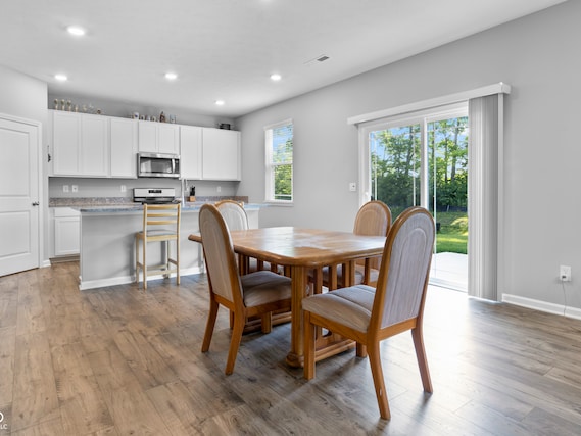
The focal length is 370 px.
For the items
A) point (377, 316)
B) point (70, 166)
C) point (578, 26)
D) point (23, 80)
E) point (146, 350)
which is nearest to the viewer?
point (377, 316)

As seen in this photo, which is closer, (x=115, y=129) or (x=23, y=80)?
(x=23, y=80)

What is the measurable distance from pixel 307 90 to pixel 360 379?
14.3 ft

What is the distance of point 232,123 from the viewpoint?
7.38 meters

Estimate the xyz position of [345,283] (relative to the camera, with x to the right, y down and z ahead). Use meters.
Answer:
(0.36, 0.42, 2.39)

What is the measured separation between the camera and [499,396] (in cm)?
177

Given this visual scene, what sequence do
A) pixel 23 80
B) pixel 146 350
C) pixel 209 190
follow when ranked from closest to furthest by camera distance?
1. pixel 146 350
2. pixel 23 80
3. pixel 209 190

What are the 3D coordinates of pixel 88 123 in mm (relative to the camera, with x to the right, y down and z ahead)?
(-3071, -1443, 5643)

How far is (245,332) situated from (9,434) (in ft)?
4.59

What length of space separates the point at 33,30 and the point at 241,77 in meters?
2.22

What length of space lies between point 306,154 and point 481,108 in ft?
8.70

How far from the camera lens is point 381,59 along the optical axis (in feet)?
13.7

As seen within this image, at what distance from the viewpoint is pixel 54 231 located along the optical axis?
5.38 m

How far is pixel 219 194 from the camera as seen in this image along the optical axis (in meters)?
7.35

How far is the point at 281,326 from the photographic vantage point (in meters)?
2.80

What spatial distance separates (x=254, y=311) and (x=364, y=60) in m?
3.34

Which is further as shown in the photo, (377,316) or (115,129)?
(115,129)

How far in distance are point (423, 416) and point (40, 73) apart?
5494mm

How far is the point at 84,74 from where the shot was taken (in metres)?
4.67

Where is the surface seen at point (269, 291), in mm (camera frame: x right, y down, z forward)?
(-122, 417, 2099)

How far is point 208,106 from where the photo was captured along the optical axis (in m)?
6.38

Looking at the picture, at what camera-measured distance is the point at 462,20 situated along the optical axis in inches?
127

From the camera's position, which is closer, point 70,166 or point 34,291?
point 34,291
